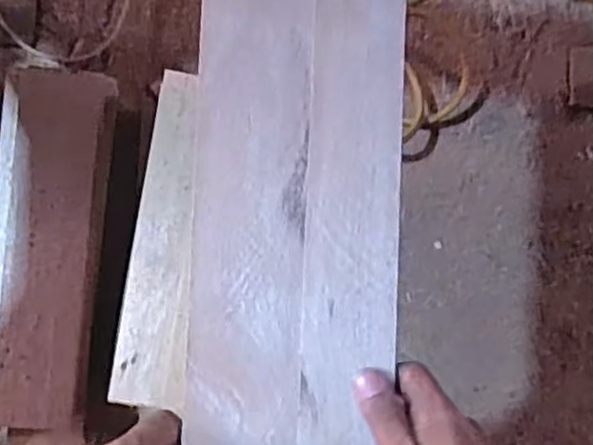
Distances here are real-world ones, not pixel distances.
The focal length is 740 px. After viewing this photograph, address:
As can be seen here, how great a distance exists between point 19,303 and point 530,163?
0.894 meters

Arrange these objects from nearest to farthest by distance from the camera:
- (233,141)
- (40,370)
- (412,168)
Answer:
(233,141)
(40,370)
(412,168)

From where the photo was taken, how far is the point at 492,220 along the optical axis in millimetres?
1334

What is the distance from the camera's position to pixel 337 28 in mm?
498

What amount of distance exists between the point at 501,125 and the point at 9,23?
33.32 inches

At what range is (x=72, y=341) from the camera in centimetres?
104.1

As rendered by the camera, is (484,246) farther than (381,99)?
Yes

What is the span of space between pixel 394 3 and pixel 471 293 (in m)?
0.894

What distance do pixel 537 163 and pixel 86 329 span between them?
832mm

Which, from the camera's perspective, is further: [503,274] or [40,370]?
[503,274]

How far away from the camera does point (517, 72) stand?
132.6cm

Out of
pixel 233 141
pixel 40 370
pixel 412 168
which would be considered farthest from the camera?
pixel 412 168

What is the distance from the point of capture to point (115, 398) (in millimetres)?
1032

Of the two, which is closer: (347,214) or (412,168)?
(347,214)

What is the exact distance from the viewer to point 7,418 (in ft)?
3.296

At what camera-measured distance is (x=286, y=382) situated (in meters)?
0.471

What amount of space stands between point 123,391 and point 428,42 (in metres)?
0.772

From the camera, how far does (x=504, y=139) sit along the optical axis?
133.4 cm

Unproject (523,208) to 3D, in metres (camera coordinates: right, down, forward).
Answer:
(0.407, -0.025, 1.341)

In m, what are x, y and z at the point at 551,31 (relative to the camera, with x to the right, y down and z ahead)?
(0.451, -0.336, 1.337)

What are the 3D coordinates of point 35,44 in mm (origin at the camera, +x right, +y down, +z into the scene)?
(-421, -286, 1203)

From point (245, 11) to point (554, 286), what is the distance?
1029 millimetres

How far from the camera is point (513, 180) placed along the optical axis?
1.338 meters
